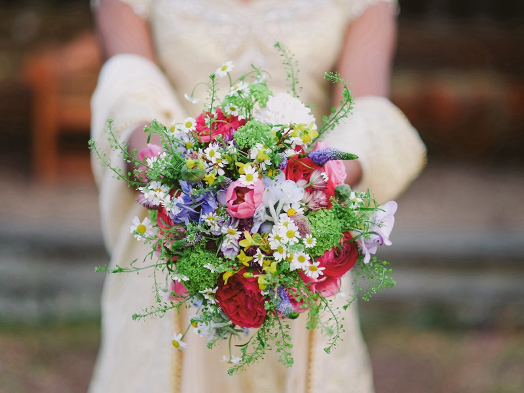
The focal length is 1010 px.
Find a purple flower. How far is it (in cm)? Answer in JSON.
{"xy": [379, 229], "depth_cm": 114.4}
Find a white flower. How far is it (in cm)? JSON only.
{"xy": [285, 111], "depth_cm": 117.2}
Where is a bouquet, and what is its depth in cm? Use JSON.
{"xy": [252, 217], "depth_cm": 113.7}
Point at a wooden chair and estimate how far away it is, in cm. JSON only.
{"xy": [61, 103], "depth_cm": 370.4}
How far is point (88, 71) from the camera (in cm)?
376.0
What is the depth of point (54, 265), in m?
2.915
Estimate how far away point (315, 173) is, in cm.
115.6
